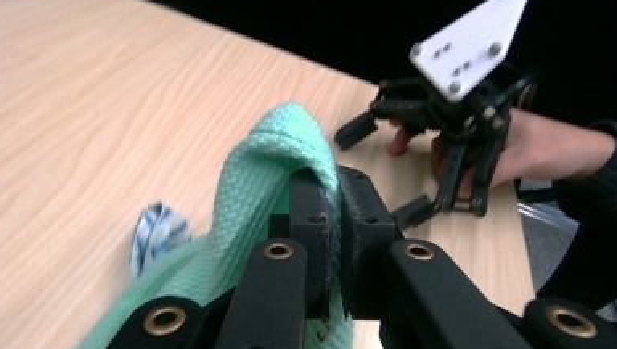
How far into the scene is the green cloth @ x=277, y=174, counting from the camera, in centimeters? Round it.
The camera is 12 centimeters from the green cloth @ x=277, y=174.
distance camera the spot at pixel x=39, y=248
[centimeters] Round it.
About 21 centimeters from the camera.
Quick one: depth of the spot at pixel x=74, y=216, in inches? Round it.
9 inches from the camera.
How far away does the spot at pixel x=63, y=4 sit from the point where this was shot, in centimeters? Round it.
39 centimeters.
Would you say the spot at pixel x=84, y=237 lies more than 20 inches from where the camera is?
No.
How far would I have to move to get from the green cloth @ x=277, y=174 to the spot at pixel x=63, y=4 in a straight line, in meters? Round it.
Straight line: 0.44 meters.
